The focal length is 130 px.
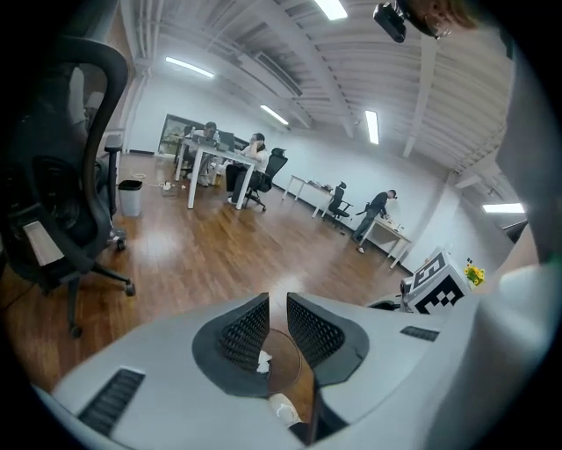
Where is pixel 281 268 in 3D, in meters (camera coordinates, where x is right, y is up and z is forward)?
(0.015, -0.381, 1.134)

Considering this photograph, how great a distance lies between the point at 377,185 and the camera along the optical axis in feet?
10.288

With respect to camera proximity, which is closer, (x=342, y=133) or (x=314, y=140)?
(x=342, y=133)

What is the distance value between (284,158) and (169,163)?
306.4 cm

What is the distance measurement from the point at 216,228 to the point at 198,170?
0.639m

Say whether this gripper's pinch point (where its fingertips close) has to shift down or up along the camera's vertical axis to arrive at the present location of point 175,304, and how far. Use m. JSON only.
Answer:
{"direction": "down", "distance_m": 0.351}

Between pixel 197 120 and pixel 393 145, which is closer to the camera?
pixel 393 145

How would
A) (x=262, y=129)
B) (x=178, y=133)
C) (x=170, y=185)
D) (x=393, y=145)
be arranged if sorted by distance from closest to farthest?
1. (x=170, y=185)
2. (x=393, y=145)
3. (x=178, y=133)
4. (x=262, y=129)

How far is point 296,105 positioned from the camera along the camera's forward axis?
10.706 feet

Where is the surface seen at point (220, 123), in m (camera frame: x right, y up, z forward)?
(-2.010, 3.477, 3.686)

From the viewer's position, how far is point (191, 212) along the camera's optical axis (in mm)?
1308

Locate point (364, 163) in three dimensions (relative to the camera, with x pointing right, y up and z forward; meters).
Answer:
(2.458, 1.795, 3.265)

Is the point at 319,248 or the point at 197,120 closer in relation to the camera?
the point at 319,248

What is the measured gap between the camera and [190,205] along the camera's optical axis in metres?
1.333

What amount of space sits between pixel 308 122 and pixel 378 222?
13.131 ft

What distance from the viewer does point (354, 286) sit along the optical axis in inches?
50.12

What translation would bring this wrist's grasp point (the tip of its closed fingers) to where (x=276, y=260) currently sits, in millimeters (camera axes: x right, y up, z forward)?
(-41, -273, 1086)

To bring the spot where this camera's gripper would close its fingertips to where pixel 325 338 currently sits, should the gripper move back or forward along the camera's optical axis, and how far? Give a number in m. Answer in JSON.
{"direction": "back", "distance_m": 0.046}

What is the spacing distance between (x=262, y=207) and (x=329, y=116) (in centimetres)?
359.7

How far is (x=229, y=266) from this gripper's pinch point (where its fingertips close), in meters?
0.920

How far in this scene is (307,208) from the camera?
3985 mm

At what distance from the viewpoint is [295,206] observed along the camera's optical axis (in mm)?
3585

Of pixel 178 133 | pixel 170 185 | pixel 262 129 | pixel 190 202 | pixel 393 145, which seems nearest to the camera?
pixel 190 202

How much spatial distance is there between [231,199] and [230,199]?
39mm

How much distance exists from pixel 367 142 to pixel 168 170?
5100 mm

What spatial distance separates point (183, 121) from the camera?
9.769 ft

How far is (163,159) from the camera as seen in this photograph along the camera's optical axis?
9.258 feet
